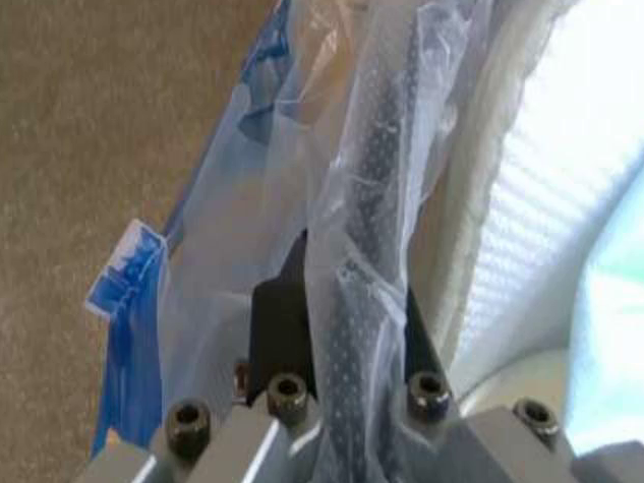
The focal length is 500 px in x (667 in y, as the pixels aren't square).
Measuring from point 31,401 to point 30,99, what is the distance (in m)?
0.23

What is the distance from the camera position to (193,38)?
57.0 centimetres

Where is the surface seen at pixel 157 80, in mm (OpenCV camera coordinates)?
(-182, -132, 537)

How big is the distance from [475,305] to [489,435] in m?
0.08

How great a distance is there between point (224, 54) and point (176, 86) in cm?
6.8

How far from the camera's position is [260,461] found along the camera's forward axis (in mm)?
79

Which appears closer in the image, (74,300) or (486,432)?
(486,432)

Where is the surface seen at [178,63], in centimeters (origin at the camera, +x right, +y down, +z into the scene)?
(-16.2, -15.0, 55.3)

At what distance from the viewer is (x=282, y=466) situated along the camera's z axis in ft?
0.29

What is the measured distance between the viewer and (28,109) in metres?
0.48

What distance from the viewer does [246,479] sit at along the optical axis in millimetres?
76

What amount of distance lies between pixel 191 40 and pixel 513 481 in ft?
1.84

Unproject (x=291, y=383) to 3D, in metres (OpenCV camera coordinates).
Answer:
(-0.006, 0.022, 0.099)

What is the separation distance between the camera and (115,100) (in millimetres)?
512

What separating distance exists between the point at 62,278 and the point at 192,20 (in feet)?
0.89

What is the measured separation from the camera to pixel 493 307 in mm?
163

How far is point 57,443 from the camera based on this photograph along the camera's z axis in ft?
1.31

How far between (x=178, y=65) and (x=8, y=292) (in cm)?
25.5

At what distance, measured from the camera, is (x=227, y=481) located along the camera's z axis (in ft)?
0.25
